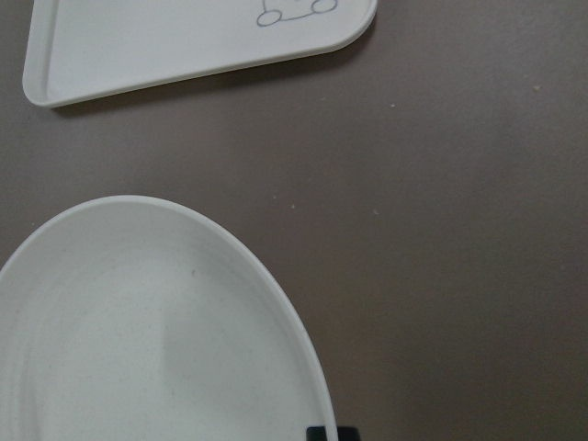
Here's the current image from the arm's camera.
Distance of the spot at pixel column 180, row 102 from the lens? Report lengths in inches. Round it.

12 in

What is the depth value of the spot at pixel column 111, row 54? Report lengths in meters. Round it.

0.34 m

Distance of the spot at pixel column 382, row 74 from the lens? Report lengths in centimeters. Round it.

26 cm

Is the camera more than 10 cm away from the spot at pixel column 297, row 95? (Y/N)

Y

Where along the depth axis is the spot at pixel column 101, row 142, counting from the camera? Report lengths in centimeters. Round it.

33 cm

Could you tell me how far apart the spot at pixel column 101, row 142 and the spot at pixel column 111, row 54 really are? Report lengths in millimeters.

74 mm

